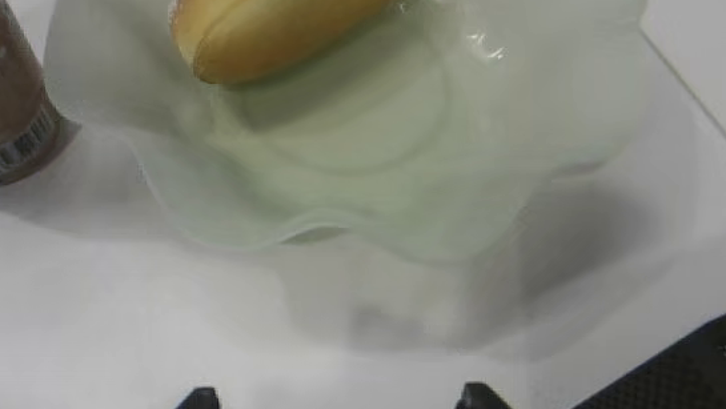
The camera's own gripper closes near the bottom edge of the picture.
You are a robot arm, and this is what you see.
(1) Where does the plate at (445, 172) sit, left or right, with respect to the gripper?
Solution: Right.
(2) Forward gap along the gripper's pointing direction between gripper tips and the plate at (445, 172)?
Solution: Roughly 15.5 cm.
